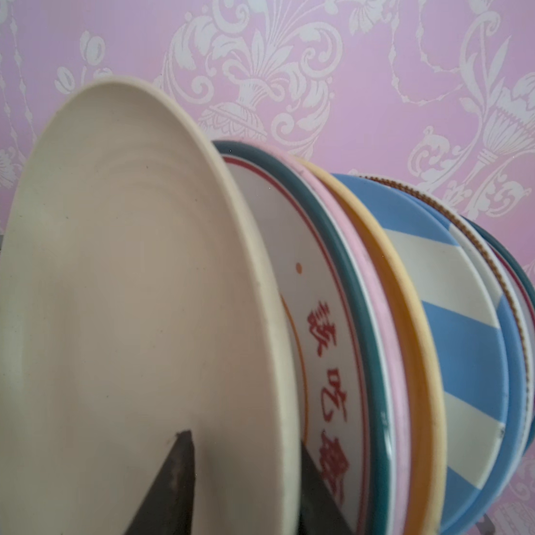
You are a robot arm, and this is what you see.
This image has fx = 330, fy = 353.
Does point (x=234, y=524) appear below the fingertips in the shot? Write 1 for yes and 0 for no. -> 1
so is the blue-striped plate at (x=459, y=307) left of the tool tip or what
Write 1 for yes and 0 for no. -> 0
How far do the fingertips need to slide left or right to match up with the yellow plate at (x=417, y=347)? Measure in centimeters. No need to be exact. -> right by 5
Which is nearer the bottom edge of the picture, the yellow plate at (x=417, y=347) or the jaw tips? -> the jaw tips
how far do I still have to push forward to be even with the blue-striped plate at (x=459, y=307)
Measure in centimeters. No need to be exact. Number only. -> 6
